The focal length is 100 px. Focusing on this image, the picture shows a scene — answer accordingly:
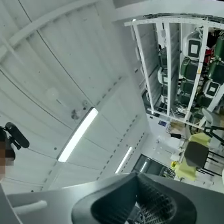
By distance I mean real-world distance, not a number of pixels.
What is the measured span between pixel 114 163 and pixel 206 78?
401.8 centimetres

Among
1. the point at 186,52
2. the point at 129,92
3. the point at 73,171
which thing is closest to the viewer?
the point at 186,52

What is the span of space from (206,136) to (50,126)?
9.895 feet

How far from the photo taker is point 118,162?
3.989 m

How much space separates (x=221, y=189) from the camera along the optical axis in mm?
676

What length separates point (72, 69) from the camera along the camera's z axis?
6.013 ft

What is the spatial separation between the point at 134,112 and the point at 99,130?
170.3 centimetres

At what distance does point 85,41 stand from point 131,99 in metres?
2.217

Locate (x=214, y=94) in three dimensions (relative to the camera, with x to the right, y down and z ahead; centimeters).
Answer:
(152.2, -33.7, 106.1)

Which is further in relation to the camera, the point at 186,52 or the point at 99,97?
the point at 99,97

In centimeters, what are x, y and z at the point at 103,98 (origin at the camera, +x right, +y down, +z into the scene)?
(-20.8, -33.7, 254.8)

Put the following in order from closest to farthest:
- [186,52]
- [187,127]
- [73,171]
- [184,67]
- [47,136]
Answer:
[186,52] < [184,67] < [47,136] < [73,171] < [187,127]

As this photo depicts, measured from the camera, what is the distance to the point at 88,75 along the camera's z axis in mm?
2118

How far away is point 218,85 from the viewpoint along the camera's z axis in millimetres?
942

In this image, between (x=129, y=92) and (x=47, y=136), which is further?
(x=129, y=92)

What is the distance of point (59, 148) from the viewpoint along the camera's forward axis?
2.012 m

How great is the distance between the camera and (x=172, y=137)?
14.375ft

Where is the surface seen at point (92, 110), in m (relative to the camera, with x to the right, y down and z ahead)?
(-0.361, -0.033, 1.963)

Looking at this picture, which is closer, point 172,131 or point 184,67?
point 184,67

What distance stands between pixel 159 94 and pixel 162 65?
3.826 feet

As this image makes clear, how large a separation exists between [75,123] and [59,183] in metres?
1.618

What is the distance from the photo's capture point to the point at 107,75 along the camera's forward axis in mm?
2459

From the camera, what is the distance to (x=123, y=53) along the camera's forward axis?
87.45 inches
